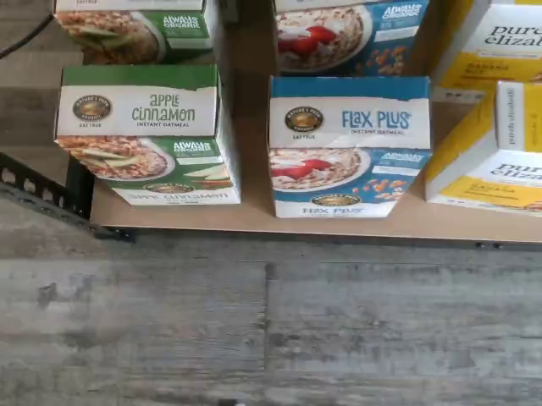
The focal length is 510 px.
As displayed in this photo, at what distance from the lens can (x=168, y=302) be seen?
0.648 meters

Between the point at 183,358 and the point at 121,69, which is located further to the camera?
the point at 183,358

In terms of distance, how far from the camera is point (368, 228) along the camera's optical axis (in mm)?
580

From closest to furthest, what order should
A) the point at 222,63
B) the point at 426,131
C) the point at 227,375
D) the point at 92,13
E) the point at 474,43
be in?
1. the point at 426,131
2. the point at 92,13
3. the point at 474,43
4. the point at 222,63
5. the point at 227,375

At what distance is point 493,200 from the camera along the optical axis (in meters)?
0.523

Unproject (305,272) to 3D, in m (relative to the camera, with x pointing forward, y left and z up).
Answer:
(0.648, -0.034, -0.077)

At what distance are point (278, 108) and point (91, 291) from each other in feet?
1.302

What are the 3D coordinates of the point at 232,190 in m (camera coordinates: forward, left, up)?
(0.525, 0.047, 0.022)

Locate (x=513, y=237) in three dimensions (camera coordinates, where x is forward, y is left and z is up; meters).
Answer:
(0.573, -0.262, -0.028)

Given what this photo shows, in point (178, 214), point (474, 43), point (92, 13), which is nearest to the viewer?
point (92, 13)

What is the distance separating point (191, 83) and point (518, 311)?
0.481 metres

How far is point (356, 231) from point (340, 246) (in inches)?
2.97

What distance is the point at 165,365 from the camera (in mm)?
633

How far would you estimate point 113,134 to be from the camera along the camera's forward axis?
1.289ft

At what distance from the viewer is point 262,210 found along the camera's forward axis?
1.919ft

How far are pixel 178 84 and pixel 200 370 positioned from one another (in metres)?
0.373

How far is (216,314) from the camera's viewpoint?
642 mm

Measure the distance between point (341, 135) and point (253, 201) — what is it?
0.220 m

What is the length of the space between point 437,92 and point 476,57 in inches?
3.51

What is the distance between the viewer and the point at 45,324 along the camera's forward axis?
649mm

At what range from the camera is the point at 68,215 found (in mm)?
499

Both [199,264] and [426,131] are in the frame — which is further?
[199,264]
